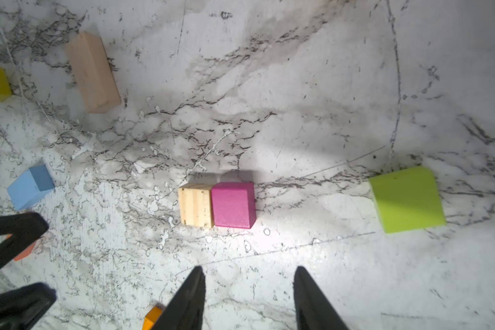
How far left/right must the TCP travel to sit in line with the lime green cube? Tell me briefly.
Roughly 8.9 cm right for the lime green cube.
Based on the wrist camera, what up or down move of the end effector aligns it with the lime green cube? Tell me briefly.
You need 1.5 cm up.
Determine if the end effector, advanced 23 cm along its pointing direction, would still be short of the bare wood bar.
No
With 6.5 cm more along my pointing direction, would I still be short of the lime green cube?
No
